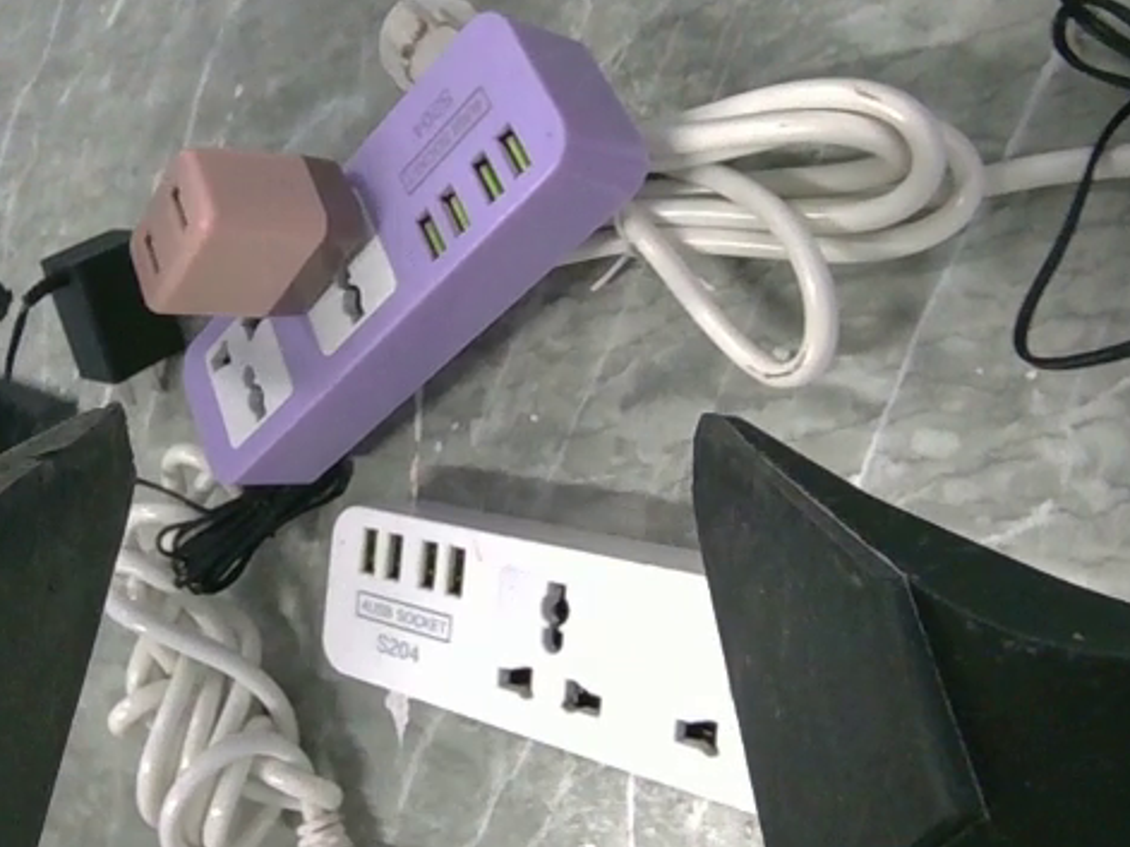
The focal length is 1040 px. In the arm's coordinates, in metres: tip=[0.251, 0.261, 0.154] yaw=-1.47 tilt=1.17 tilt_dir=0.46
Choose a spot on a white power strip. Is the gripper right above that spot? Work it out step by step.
White power strip: pixel (536, 625)
Where the gripper would land: (797, 457)
Offset right in the picture ≈ -0.057 m
Offset up in the picture ≈ -0.043 m
Picture right, in the arm's axes = (cos(yaw), sin(yaw)) = (cos(-1.47), sin(-1.47)) = (0.101, -0.995)
Picture up, in the arm's axes = (-sin(yaw), cos(yaw)) = (0.995, 0.101)
Move = offset right × picture right + offset up × picture up = -0.057 × (0.101, -0.995) + (-0.043) × (0.995, 0.101) = (-0.049, 0.052) m
Goal = tip + move = (0.251, 0.261) + (-0.049, 0.052) = (0.202, 0.313) m
Length of the move = √((-0.049)² + 0.052²) = 0.071 m
Lined up (within 0.02 m)? 0.071 ≥ 0.02, so no
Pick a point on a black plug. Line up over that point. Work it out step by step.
Black plug: pixel (125, 337)
Where the gripper would land: (797, 457)
Offset right in the picture ≈ -0.236 m
Offset up in the picture ≈ 0.045 m
Picture right, in the arm's axes = (cos(yaw), sin(yaw)) = (cos(-1.47), sin(-1.47)) = (0.101, -0.995)
Picture up, in the arm's axes = (-sin(yaw), cos(yaw)) = (0.995, 0.101)
Move = offset right × picture right + offset up × picture up = -0.236 × (0.101, -0.995) + 0.045 × (0.995, 0.101) = (0.021, 0.239) m
Goal = tip + move = (0.251, 0.261) + (0.021, 0.239) = (0.272, 0.500) m
Length of the move = √(0.021² + 0.239²) = 0.240 m
Lined up to begin with (within 0.02 m)? 0.240 ≥ 0.02, so no
